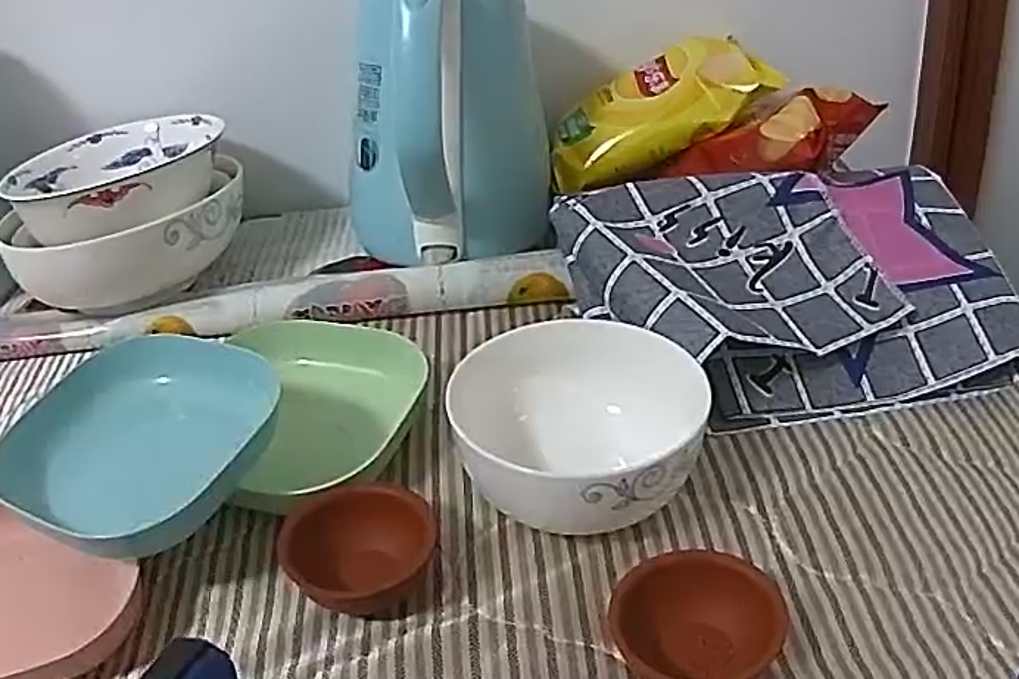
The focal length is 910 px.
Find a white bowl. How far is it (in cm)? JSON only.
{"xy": [580, 420], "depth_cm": 46.6}
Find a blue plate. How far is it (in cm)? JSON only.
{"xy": [131, 442], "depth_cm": 41.7}
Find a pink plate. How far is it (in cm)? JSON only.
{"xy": [6, 604], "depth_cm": 36.4}
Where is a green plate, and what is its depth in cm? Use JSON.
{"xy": [345, 405], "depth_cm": 50.4}
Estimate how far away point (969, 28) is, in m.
0.704
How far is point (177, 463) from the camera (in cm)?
40.0
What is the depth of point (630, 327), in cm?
46.7
